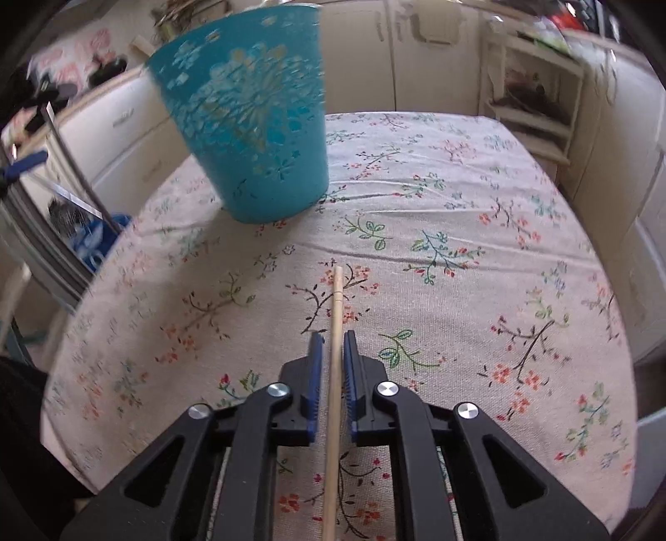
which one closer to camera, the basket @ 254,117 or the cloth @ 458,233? The basket
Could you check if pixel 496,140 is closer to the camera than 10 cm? No
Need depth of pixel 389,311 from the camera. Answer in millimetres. About 138 mm
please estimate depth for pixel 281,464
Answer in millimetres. About 96 mm
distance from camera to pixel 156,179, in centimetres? About 100.3 cm
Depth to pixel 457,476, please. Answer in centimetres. About 4.9 cm
